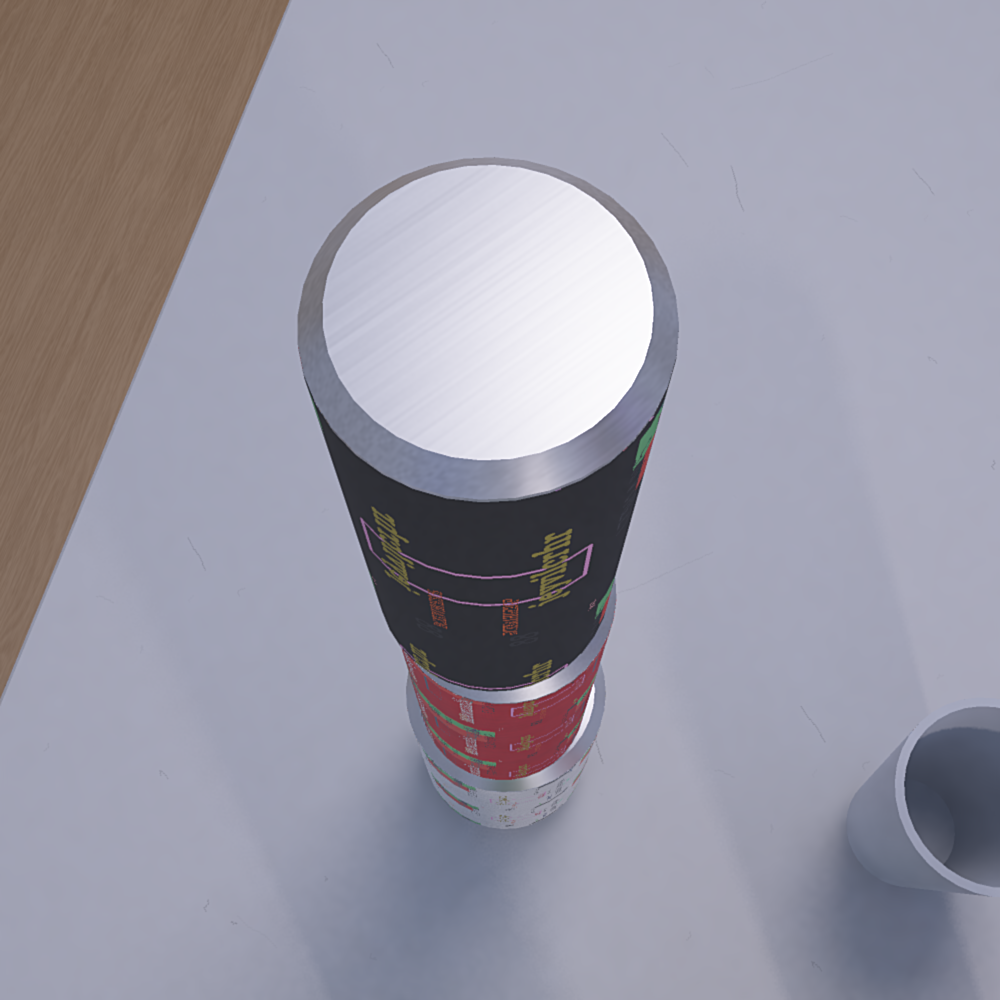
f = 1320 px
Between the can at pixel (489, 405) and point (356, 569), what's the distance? roughly 40.6 centimeters
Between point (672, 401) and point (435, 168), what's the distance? roughly 42.1 centimeters
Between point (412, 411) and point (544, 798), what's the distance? roughly 31.4 centimeters
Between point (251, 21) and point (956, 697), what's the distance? roughly 132.9 centimeters
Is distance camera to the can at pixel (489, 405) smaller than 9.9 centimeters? no
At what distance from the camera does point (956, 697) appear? roughly 55.5 centimeters
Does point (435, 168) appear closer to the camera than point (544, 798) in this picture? yes
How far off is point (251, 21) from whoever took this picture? roughly 159.8 centimeters
